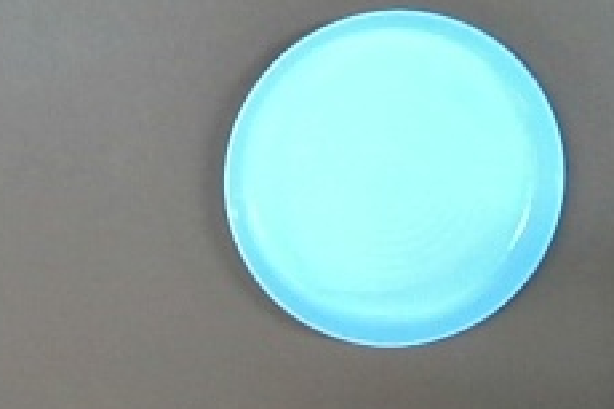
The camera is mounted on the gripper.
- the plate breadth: 186 mm
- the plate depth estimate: 582 mm
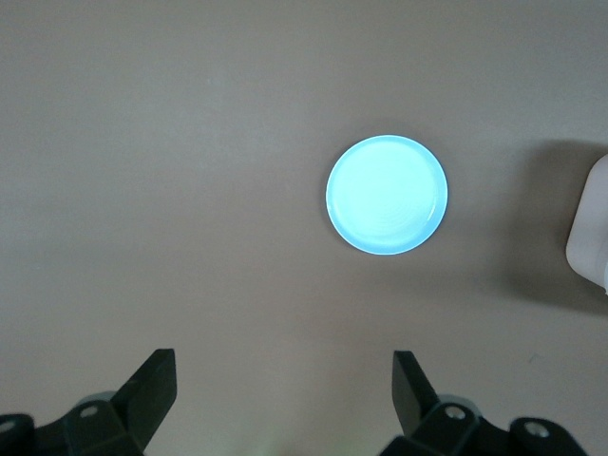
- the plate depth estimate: 580 mm
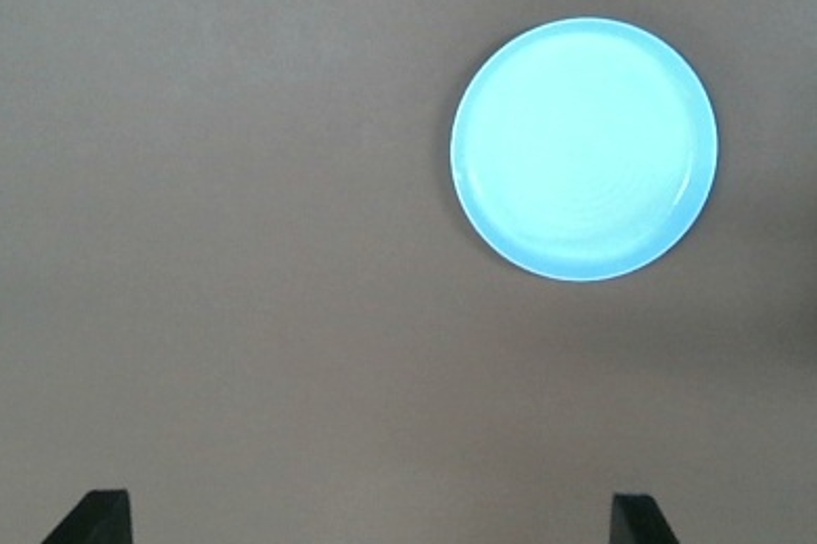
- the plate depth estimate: 582 mm
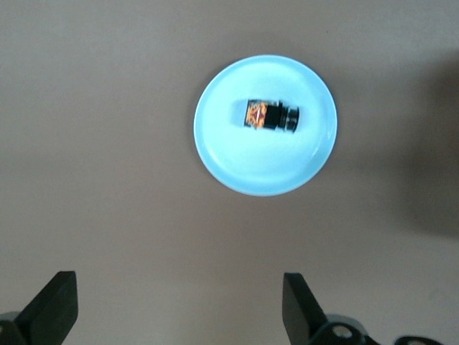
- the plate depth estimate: 486 mm
